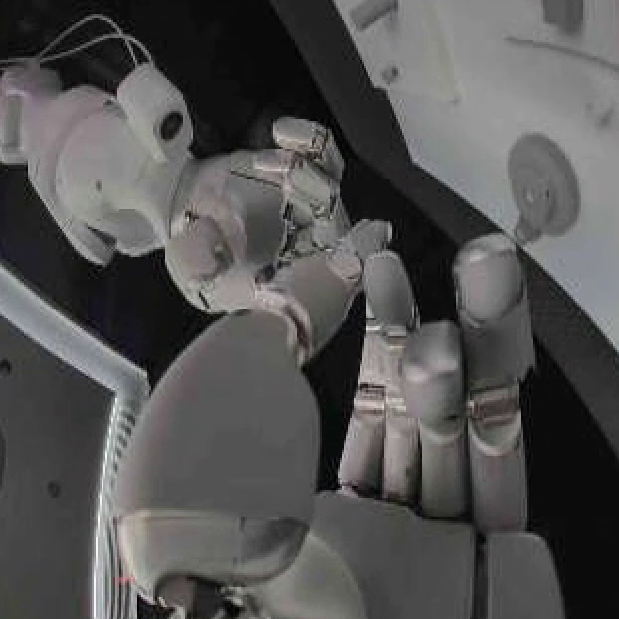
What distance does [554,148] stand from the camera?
0.383 feet

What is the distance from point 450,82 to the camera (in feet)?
0.603

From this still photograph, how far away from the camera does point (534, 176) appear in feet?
0.447

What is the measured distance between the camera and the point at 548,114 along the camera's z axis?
0.110 m

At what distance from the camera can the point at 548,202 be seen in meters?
0.131
